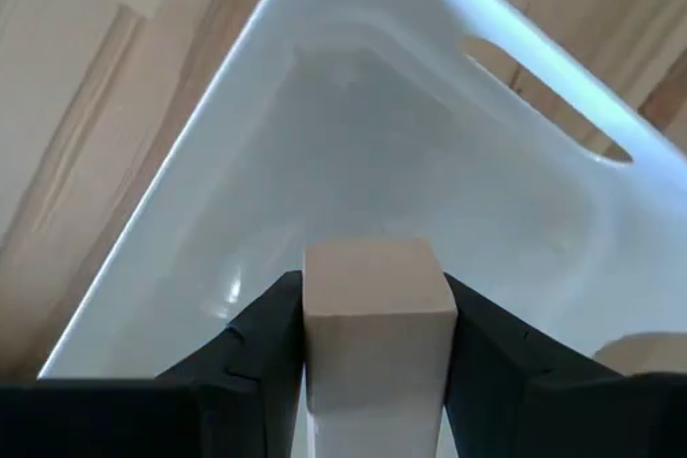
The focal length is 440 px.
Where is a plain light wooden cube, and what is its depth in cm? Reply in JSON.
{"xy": [376, 309], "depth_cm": 8.1}
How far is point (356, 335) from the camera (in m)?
0.082
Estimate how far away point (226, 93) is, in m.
0.163
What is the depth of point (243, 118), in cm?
16.6
